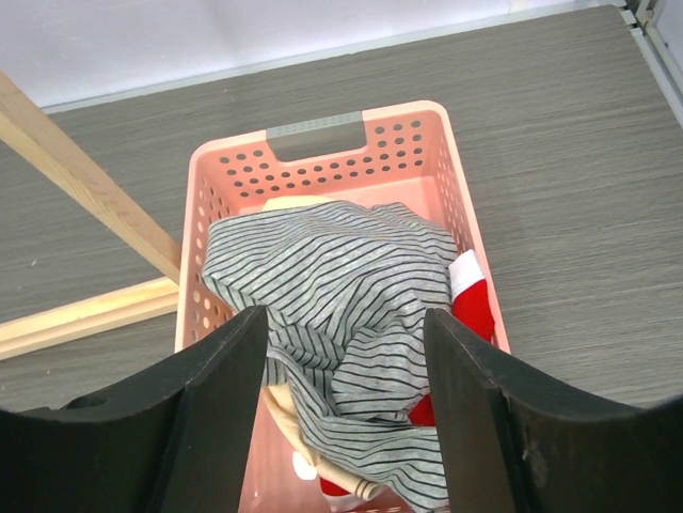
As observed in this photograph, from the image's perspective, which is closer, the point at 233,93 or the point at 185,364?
the point at 185,364

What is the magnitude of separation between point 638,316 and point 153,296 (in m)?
0.38

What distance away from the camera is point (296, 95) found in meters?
0.51

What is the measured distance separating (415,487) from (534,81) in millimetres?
406

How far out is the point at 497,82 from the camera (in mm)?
472

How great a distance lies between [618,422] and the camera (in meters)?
0.04

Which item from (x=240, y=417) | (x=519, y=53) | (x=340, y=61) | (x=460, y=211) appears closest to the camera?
(x=240, y=417)

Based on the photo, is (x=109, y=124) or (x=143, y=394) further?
(x=109, y=124)

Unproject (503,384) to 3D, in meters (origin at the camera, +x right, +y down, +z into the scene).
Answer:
(0.030, 0.023, 0.083)

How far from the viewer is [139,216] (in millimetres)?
302

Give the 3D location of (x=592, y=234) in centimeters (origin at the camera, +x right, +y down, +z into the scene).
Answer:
(21.0, -1.8, 37.9)

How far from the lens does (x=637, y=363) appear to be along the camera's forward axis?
327mm

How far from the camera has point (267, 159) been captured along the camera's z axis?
15.60 inches

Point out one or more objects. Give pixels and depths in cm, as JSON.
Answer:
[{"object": "underwear", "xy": [332, 279], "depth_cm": 28.2}, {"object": "pink basket", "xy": [317, 150], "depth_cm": 39.2}]

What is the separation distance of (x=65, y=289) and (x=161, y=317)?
11.4 cm

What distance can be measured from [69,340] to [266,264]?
0.24 metres

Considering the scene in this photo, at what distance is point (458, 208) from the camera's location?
0.34m

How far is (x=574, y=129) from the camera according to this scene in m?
0.43
